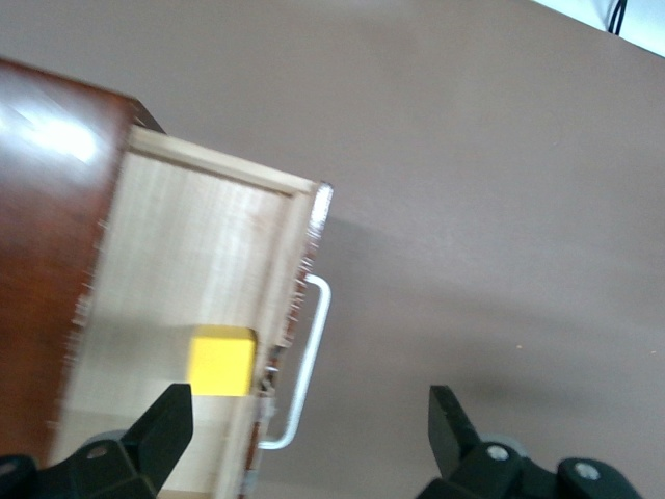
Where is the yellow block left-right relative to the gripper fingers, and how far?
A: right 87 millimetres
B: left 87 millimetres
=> B
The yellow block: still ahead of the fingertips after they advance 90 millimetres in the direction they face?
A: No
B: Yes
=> B
